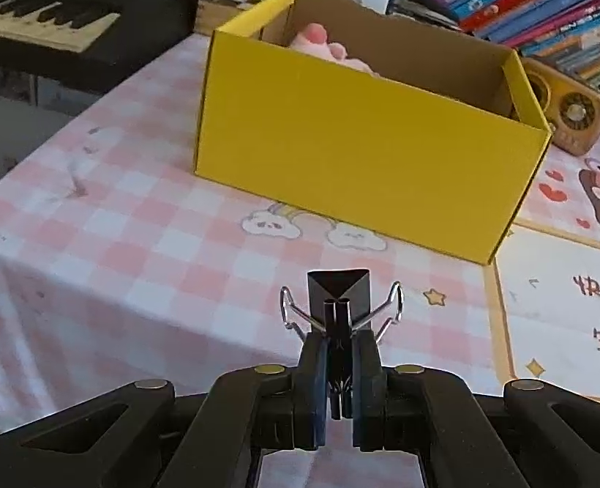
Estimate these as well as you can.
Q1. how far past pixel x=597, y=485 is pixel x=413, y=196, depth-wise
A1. 32.8 cm

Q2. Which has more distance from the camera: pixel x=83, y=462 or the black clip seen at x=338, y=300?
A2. the black clip seen at x=338, y=300

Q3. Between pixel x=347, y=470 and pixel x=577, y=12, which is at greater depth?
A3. pixel x=577, y=12

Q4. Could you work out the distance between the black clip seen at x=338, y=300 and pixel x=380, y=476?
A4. 24.3 cm

